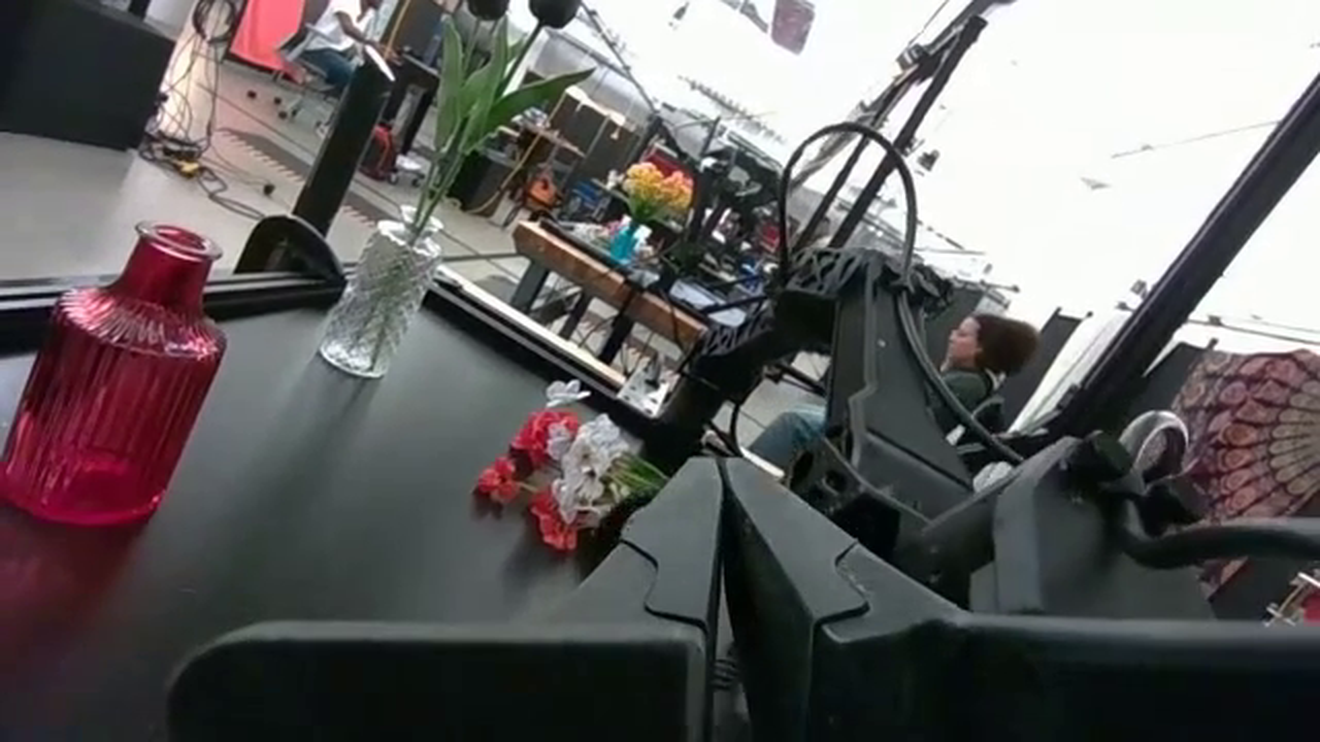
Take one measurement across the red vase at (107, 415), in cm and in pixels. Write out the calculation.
Physical size ≈ 13.4 cm
Edge pixels: (67, 522), (177, 229)
Size in pixels = sqrt((177 - 67)^2 + (522 - 229)^2) = 313 px
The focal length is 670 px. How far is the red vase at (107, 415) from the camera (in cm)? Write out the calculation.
Depth = focal length * physical size / size in pixels = 670 * 13.4 / 313 = 28.7 cm
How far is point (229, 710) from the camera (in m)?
0.035
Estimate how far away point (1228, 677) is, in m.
0.035
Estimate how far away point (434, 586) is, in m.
0.363
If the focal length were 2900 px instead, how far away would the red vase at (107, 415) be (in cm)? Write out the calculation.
Depth = focal length * physical size / size in pixels = 2900 * 13.4 / 313 = 124.2 cm
